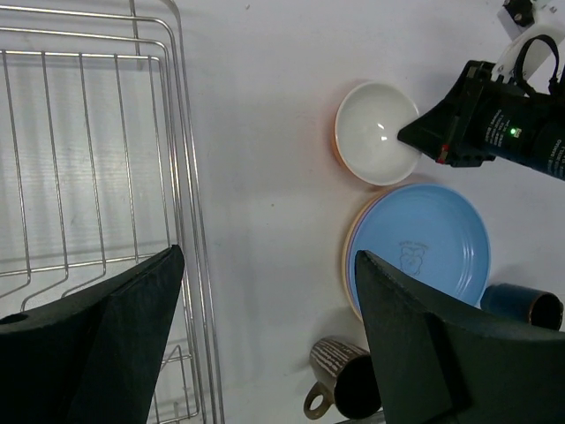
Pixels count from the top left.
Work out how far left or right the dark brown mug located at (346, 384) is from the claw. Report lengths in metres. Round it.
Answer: It comes to 0.08m to the right.
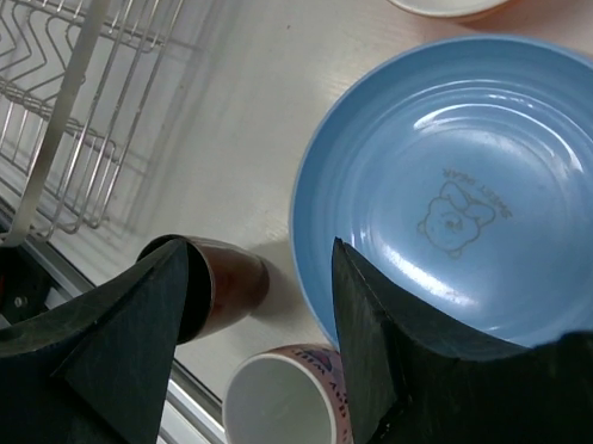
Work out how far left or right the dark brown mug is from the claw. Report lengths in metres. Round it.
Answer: It comes to 0.02m to the left.
